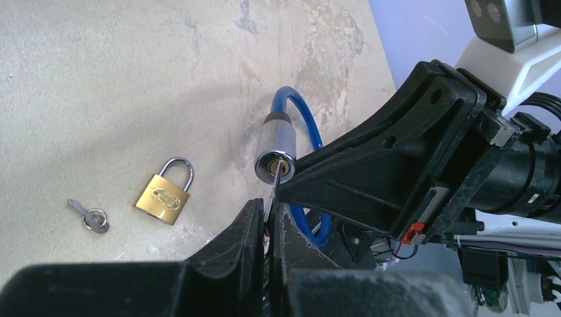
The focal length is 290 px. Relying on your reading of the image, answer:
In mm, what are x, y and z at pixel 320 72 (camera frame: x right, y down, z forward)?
(54, -135, 431)

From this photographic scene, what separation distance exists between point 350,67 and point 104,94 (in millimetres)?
386

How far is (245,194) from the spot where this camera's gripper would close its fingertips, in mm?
168

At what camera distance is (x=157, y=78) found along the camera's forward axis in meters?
0.258

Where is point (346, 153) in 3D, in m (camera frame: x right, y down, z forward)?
(0.037, -0.005, 0.174)

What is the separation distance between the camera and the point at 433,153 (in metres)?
0.150

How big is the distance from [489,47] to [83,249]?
293 mm

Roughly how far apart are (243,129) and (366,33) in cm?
37.2

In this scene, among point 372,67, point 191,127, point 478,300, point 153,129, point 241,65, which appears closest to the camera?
point 153,129

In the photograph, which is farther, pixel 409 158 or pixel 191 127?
pixel 191 127

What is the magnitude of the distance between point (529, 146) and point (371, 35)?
0.472m

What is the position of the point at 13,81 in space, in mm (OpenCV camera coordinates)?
(-183, -54, 190)

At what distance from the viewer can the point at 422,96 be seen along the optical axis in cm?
15.3

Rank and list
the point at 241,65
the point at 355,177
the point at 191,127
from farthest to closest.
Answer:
the point at 241,65
the point at 191,127
the point at 355,177

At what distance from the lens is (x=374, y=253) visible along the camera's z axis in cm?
46.4

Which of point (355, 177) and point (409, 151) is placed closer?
point (409, 151)

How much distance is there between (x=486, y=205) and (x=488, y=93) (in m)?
0.069

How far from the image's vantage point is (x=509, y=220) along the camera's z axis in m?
0.343

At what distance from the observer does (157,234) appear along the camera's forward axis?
0.799ft

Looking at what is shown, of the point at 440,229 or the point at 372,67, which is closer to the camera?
the point at 440,229

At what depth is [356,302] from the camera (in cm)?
3.1

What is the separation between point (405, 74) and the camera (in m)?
0.622

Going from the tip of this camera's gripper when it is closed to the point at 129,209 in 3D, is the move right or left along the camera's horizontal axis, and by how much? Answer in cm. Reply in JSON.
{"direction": "left", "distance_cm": 11.9}

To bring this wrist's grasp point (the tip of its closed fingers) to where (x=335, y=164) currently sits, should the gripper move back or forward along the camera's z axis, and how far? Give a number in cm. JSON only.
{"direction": "forward", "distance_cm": 2.4}

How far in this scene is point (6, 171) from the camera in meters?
0.183

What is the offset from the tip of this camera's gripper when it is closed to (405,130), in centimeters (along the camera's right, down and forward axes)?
(7.3, -4.1, 0.3)
